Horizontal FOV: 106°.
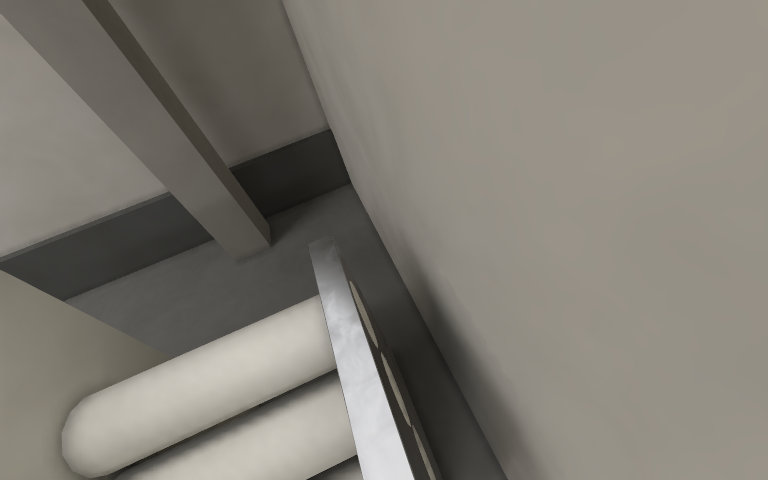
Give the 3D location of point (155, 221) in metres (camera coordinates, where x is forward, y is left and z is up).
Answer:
(2.035, 1.605, 0.130)

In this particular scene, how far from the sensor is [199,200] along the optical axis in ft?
5.500

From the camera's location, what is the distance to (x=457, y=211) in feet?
1.317

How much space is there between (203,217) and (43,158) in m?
0.948

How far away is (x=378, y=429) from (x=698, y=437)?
380 millimetres

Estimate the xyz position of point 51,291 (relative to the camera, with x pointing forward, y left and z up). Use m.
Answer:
(2.100, 2.410, -0.373)

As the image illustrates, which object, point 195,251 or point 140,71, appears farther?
point 195,251

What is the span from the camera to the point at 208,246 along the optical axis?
7.323ft

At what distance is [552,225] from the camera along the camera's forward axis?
224 millimetres

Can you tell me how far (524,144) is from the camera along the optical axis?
0.710ft

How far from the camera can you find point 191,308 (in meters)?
1.828

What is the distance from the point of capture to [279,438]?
23.76 inches

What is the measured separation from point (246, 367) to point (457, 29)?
2.223ft

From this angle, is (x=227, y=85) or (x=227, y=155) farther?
(x=227, y=155)

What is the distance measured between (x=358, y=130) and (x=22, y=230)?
2461 mm

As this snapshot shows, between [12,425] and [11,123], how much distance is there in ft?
6.269

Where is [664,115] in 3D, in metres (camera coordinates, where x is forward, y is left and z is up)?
(0.125, -0.121, 0.054)

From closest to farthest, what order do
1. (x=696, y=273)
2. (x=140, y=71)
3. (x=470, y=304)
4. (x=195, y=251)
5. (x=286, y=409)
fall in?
1. (x=696, y=273)
2. (x=470, y=304)
3. (x=286, y=409)
4. (x=140, y=71)
5. (x=195, y=251)

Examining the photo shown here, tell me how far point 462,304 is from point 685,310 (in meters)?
0.443

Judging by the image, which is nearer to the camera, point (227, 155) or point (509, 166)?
point (509, 166)

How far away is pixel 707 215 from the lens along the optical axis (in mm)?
125

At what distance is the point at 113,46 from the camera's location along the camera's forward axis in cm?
116.9

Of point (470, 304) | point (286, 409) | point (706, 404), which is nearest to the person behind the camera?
point (706, 404)
